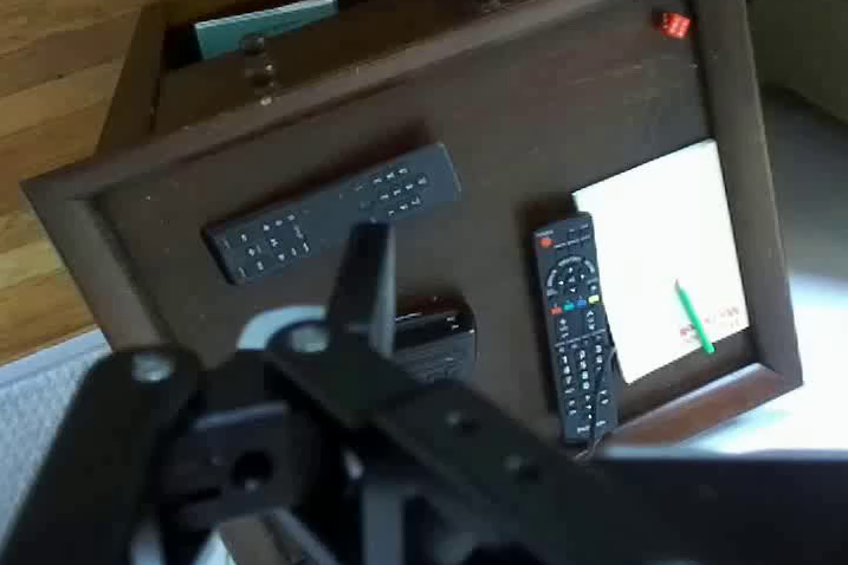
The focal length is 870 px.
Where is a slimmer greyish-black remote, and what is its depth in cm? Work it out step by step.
Pixel: (561, 240)
Edges: (547, 335), (607, 326)
Size in the image = sqrt((607 - 547)**2 + (335 - 326)**2) = 61 px
True size ~ 5.0 cm
Distance from the camera = focal length * true size / size in the image = 870 * 5.0 / 61 = 71.3 cm
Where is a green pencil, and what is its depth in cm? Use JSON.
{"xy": [686, 305], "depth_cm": 72.9}
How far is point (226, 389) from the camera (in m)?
0.11
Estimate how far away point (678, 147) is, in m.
0.69
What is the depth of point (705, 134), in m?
0.69
